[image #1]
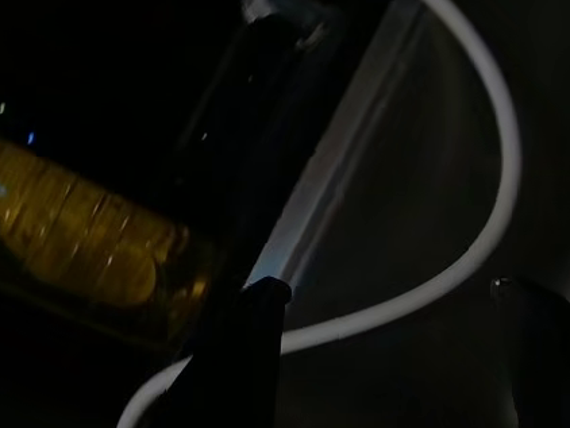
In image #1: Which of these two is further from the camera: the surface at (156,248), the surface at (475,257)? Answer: surface at (156,248)
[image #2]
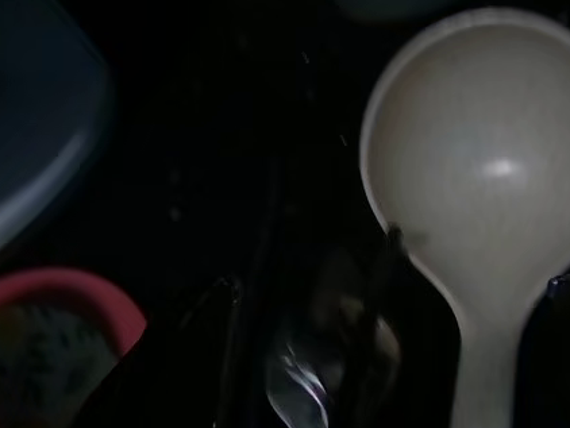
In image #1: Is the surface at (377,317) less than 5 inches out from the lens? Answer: no
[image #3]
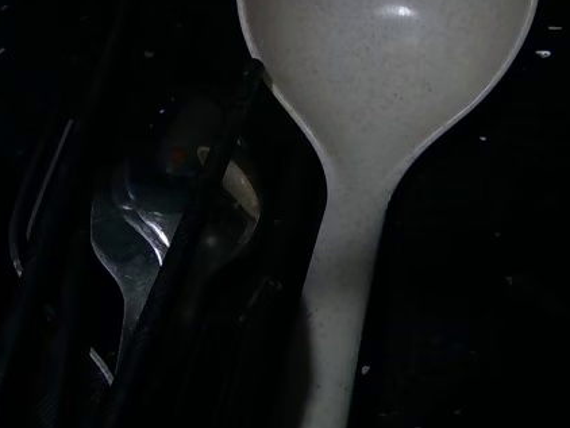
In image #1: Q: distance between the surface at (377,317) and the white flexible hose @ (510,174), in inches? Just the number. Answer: 4.7
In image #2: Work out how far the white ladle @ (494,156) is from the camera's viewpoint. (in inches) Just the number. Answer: 5.5
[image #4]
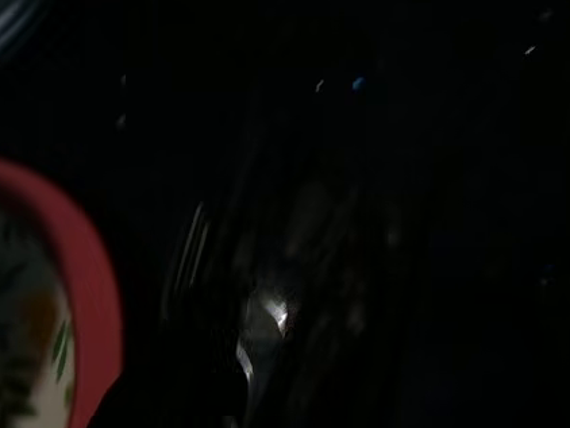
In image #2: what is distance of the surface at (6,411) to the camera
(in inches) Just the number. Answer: 7.6
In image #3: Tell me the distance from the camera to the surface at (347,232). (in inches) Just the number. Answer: 4.4
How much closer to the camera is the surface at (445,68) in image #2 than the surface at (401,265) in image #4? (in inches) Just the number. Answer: 1.4
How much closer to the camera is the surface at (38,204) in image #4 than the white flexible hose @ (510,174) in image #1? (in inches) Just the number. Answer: 4.6
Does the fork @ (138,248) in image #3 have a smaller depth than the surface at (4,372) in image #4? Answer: yes
